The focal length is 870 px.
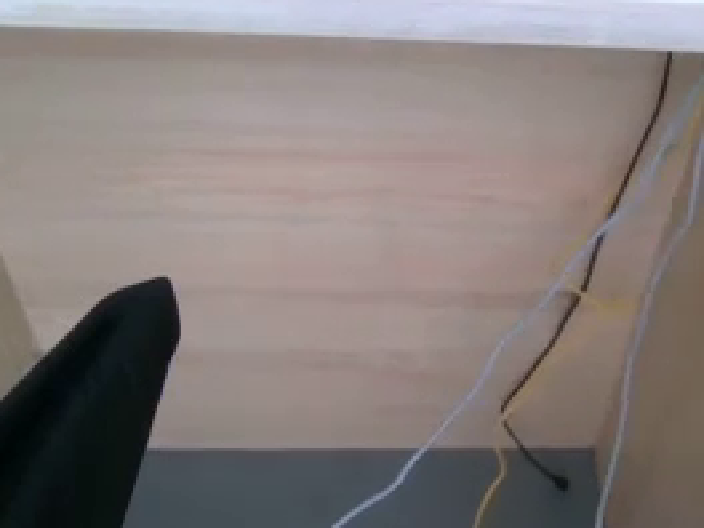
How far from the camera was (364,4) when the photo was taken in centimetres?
27.8

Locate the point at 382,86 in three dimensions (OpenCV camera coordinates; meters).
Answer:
(0.031, -0.164, 0.845)

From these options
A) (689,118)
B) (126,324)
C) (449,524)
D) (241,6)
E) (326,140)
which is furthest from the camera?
(449,524)

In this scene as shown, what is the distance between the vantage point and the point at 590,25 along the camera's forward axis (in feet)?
0.92

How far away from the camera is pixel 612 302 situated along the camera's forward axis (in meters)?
1.01

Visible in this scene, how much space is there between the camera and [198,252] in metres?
1.00

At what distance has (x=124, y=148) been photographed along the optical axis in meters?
0.91

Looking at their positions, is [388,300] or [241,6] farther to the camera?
[388,300]

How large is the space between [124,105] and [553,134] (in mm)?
414

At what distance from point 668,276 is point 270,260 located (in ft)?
1.43

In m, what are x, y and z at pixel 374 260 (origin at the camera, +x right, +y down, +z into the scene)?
(0.027, -0.001, 0.995)

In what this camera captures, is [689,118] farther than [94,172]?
No

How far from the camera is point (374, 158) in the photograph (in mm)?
901

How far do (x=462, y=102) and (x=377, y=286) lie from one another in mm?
263

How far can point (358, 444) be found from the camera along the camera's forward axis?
123.4cm

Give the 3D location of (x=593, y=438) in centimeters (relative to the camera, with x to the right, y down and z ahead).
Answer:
(34.1, 24.9, 119.5)

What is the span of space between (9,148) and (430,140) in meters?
0.41

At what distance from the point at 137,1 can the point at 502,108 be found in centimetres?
61.2

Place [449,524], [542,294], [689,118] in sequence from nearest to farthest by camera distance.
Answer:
[689,118], [542,294], [449,524]

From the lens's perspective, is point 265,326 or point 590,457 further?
point 590,457

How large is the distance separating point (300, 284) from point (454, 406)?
29.4 cm

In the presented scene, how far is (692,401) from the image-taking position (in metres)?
0.83

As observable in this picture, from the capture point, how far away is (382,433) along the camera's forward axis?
121.7 centimetres
